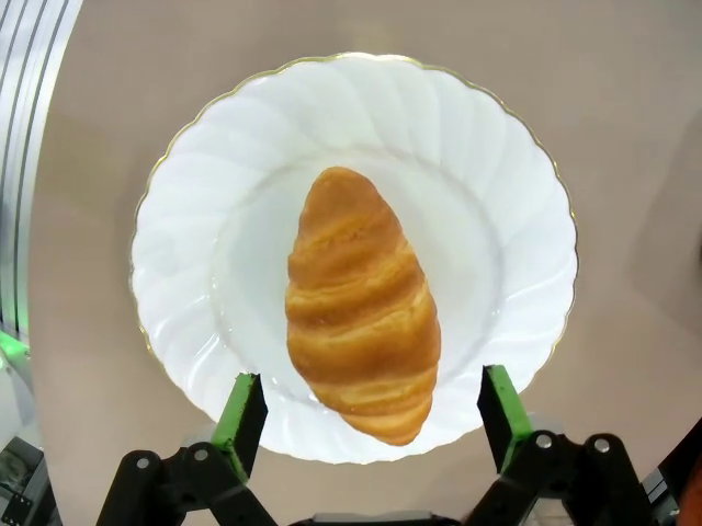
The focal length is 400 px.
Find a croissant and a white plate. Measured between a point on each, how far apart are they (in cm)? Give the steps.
Croissant: at (363, 305), depth ≈ 15.0 cm
White plate: at (516, 197), depth ≈ 16.5 cm
Gap across the image ≈ 8.3 cm
Depth gap = 16.5 - 15.0 = 1.5 cm
Total distance = sqrt(gap across the image^2 + depth gap^2) = sqrt(8.3^2 + 1.5^2) = 8.4 cm
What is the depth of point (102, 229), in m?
0.18
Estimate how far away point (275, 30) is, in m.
0.14
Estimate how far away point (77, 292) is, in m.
0.19
